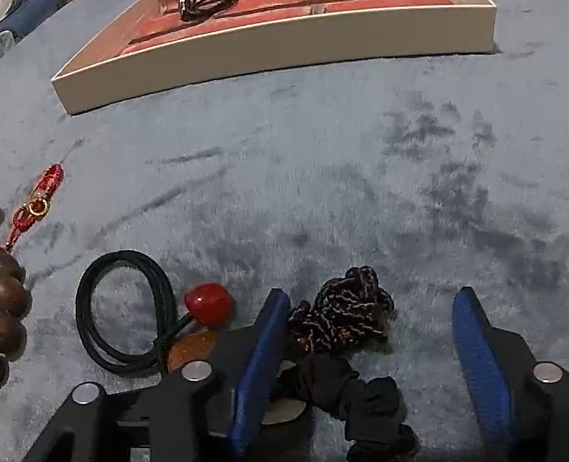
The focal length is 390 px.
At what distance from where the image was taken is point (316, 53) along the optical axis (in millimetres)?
230

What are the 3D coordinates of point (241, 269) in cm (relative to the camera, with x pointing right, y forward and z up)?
(-1.7, 14.9, -1.5)

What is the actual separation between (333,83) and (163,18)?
292mm

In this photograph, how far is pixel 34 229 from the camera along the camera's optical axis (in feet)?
0.651

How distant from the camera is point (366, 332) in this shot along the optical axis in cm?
11.5

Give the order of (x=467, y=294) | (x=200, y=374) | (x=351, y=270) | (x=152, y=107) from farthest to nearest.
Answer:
(x=152, y=107), (x=351, y=270), (x=467, y=294), (x=200, y=374)

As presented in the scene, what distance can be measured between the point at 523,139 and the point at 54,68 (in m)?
0.496

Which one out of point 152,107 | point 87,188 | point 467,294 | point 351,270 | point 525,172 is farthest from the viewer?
point 152,107

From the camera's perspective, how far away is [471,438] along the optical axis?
0.095 metres

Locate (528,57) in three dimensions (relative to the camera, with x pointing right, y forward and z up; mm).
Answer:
(160, 206, 118)

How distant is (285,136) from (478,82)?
0.118 meters

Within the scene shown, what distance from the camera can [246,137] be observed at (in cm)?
20.0

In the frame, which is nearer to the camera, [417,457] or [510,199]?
[417,457]

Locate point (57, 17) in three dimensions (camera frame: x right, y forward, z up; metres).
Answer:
(-0.536, 0.663, 0.443)

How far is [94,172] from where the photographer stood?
216 mm

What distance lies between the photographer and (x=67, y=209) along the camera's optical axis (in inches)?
7.87

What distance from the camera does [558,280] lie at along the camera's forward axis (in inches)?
4.58

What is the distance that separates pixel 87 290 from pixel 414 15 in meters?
0.231

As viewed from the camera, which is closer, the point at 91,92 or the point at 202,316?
the point at 202,316

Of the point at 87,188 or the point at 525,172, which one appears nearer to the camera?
the point at 525,172

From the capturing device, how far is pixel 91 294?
0.510 feet

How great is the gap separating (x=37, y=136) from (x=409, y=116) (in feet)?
0.960

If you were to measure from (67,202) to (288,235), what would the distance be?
142 mm
